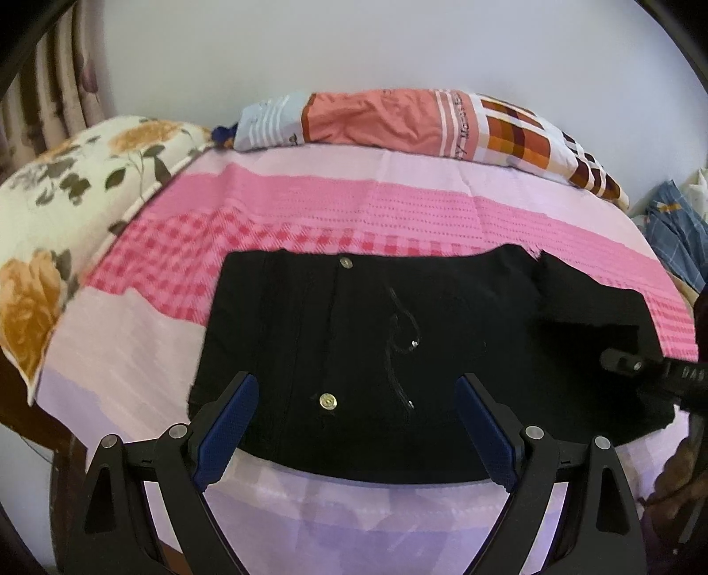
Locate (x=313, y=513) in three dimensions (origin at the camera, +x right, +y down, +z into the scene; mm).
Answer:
(-27, 141, 139)

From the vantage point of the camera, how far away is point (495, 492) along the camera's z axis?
0.471 ft

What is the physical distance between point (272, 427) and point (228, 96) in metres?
0.773

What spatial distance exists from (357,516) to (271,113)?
0.648m

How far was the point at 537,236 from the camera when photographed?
1.111 feet

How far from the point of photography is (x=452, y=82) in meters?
0.464

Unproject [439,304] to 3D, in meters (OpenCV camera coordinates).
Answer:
(0.070, 0.003, 0.218)

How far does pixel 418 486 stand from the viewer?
15.2 centimetres

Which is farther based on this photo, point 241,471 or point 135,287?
point 135,287

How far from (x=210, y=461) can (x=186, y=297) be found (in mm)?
228

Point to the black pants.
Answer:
(354,345)

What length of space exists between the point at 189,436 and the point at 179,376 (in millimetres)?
166

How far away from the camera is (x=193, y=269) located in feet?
0.881

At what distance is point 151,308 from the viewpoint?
23.7 centimetres

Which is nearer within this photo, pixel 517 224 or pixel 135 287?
pixel 135 287

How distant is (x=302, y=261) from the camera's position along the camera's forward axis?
224mm

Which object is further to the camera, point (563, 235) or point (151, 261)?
point (563, 235)

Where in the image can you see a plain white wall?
(354, 44)

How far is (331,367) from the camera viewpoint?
181mm
